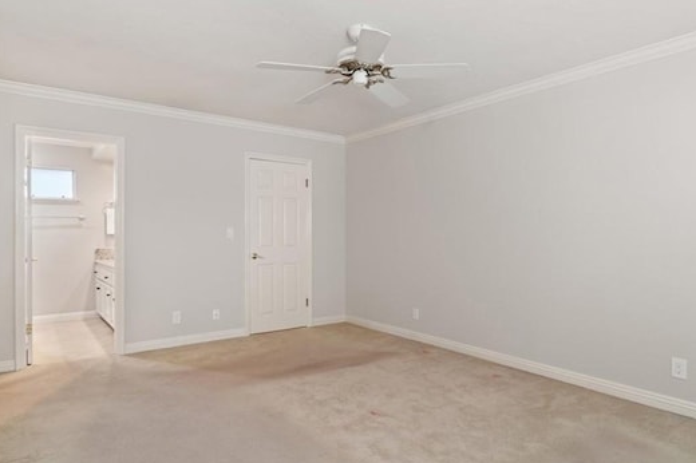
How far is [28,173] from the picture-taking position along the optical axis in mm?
4040

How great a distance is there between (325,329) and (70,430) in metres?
3.22

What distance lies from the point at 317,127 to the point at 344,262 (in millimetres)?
1808

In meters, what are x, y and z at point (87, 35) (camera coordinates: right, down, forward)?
(-1.71, -1.28, 2.94)

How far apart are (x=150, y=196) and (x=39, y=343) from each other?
6.93ft

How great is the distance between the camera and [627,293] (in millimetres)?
3333

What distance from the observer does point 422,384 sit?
3582 mm

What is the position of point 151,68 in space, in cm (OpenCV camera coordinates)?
(-154, -128, 354)

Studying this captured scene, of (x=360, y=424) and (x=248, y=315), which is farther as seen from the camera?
(x=248, y=315)

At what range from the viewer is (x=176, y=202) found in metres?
4.74

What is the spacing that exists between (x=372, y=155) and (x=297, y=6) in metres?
3.13

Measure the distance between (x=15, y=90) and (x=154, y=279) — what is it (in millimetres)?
2069

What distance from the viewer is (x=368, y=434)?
2.70m

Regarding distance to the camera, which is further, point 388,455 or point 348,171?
point 348,171

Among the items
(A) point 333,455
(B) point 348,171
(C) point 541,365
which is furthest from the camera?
(B) point 348,171

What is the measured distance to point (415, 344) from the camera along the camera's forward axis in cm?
486

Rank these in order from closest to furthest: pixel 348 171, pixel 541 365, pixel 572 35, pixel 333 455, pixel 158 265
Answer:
pixel 333 455 < pixel 572 35 < pixel 541 365 < pixel 158 265 < pixel 348 171

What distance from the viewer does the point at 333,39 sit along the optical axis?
2973 millimetres

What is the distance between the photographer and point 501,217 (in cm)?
420

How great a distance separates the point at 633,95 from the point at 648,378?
201 cm

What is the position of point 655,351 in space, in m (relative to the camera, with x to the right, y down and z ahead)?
(2.15, 0.84, 3.19)

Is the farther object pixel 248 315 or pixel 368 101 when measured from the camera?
pixel 248 315

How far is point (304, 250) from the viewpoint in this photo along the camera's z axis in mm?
5746
